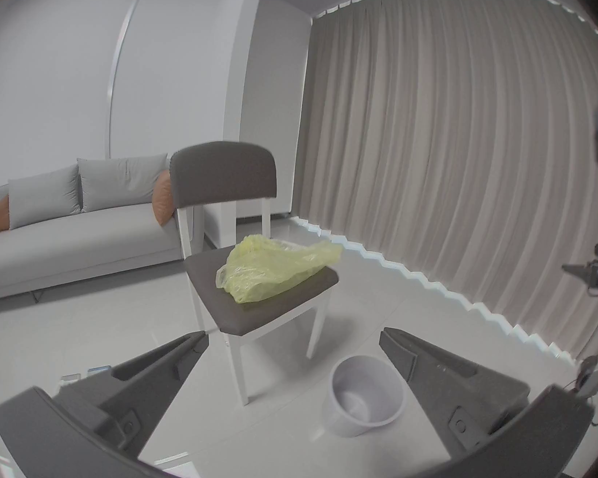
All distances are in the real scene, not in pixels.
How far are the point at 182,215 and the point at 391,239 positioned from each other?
1.60 meters

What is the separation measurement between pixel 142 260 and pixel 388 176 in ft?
6.36

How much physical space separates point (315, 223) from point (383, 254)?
0.88 meters

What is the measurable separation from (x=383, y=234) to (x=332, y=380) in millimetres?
1511

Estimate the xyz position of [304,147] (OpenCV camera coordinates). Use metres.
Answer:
(0.077, -1.128, 2.189)

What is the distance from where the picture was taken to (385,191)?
5.120ft

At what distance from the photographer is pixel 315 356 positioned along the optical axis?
0.73 meters

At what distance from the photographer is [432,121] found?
45.75 inches

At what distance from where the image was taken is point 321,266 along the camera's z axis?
52.3cm

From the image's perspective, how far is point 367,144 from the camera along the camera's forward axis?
1.59 meters

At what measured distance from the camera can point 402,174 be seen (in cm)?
145.9

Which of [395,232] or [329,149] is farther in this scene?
[329,149]

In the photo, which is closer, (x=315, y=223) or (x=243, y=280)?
(x=243, y=280)

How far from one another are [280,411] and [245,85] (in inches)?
96.68

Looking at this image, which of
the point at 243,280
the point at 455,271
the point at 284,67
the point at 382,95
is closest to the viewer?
the point at 243,280

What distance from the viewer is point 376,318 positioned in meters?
0.98

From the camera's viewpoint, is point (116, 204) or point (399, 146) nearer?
point (116, 204)

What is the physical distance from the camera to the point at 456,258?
47.06 inches

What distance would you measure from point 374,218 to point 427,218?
0.48m

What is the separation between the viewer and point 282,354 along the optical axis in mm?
727

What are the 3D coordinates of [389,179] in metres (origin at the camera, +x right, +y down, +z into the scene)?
(0.790, -0.515, 1.522)

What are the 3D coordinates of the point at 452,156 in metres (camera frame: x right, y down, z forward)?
(1.154, -0.613, 1.119)

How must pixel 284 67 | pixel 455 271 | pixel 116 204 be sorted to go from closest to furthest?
1. pixel 116 204
2. pixel 455 271
3. pixel 284 67
